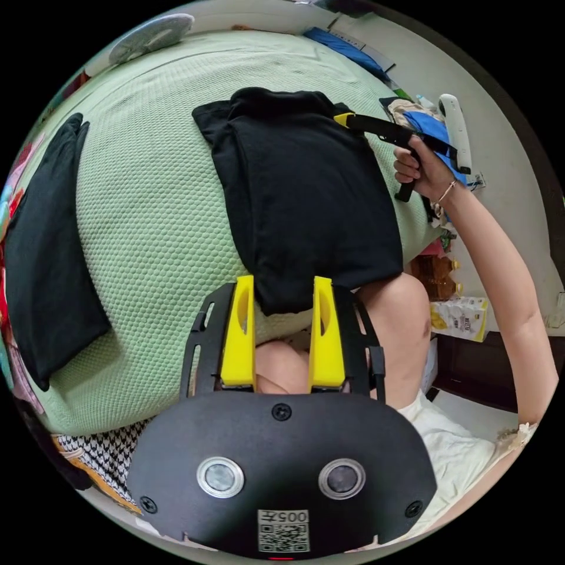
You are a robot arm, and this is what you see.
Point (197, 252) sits 151 millimeters from the camera.
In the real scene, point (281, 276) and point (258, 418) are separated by 141 millimeters, point to point.
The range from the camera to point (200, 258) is 153 millimeters.
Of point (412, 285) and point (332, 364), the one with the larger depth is point (412, 285).
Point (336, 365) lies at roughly 68 millimeters from the camera.
